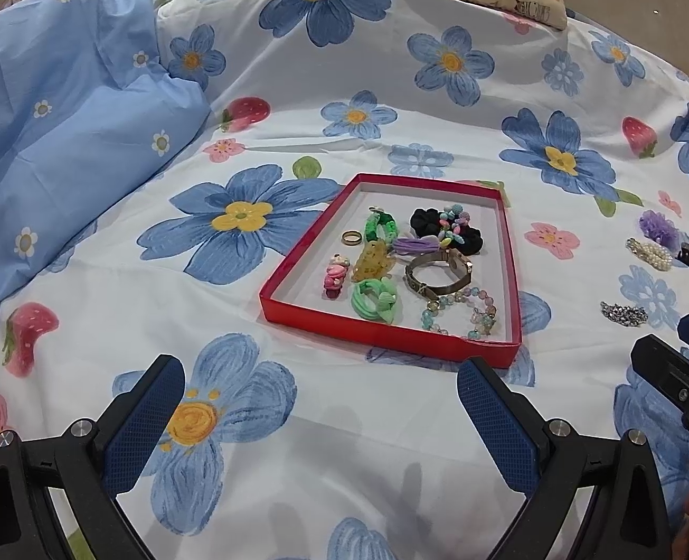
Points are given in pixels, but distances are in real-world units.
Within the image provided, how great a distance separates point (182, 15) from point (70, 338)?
75.3cm

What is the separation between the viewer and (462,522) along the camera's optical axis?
0.404ft

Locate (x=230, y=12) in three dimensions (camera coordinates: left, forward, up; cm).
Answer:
(23.6, 49.7, 57.9)

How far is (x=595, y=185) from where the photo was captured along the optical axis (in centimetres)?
47.0

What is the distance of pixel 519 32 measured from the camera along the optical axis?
1.507 feet

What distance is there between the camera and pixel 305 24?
1.641 feet

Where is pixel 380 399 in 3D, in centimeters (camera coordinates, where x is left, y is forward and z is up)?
(-2.1, 17.2, -6.6)

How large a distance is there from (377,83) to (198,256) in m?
0.479

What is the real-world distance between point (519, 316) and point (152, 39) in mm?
919

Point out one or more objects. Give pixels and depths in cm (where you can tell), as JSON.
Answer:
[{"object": "blue pillow", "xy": [36, 130]}, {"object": "black scrunchie", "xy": [429, 222], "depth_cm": 36.8}, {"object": "red tray", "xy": [279, 294]}, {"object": "gold ring", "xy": [351, 236]}, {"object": "bead bracelet", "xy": [463, 315]}, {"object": "metal bangle", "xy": [437, 278]}]

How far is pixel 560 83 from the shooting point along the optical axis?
1.636 ft

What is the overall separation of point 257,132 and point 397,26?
36.1cm

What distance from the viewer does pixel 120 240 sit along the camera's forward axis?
0.378 metres

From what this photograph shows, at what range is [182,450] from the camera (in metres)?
0.148

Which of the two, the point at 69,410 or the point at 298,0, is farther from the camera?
the point at 298,0

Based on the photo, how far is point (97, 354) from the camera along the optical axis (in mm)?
211

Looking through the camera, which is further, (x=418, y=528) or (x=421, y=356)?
(x=421, y=356)

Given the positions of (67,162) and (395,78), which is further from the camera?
(395,78)
